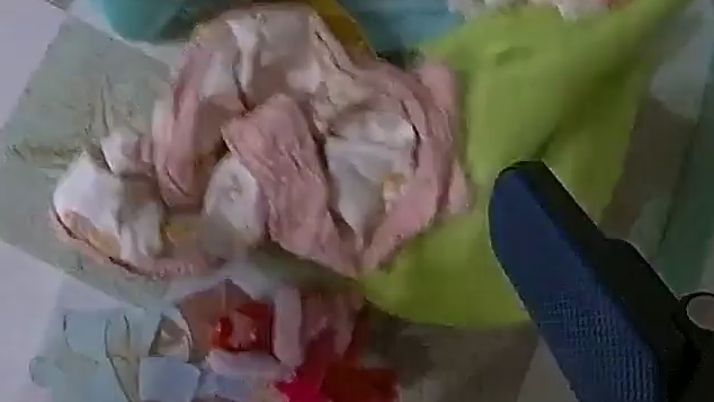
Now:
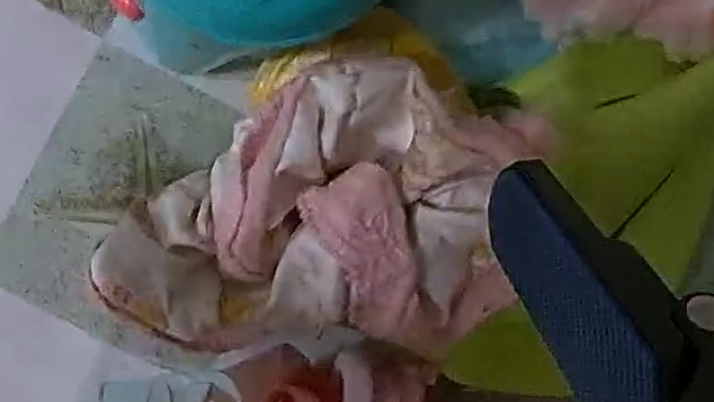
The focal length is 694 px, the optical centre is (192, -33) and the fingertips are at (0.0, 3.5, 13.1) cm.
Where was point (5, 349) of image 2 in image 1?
out of view
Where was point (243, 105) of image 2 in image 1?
[179, 59]
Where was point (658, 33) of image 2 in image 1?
out of view
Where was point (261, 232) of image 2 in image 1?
[192, 157]
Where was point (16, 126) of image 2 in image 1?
out of view
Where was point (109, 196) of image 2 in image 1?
[71, 144]
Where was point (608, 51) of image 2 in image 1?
[511, 18]
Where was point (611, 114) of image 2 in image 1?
[511, 69]
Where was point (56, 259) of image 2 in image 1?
[26, 200]
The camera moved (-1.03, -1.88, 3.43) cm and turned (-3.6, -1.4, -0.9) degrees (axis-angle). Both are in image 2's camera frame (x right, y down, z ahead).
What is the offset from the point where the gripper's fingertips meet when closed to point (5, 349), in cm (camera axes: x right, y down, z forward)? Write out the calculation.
Match in image 1: out of view, so can't triangulate
Depth by eye ≈ 15.0 cm
Right of the camera ≈ -4.7 cm
Down from the camera ≈ 9.6 cm
From the fingertips = (right, down, depth) - fingertips = (-4.7, 9.6, 15.0) - (0.0, 3.5, 13.1) = (-4.7, 6.1, 1.9) cm
Between the fingers? no
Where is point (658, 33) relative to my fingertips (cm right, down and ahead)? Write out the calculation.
Match in image 1: out of view, so can't triangulate
Depth by eye ≈ 18.3 cm
Right of the camera ≈ 14.7 cm
Down from the camera ≈ 2.1 cm
From the fingertips = (right, down, depth) - fingertips = (14.7, 2.1, 18.3) - (0.0, 3.5, 13.1) = (14.7, -1.4, 5.2) cm
Between the fingers? no
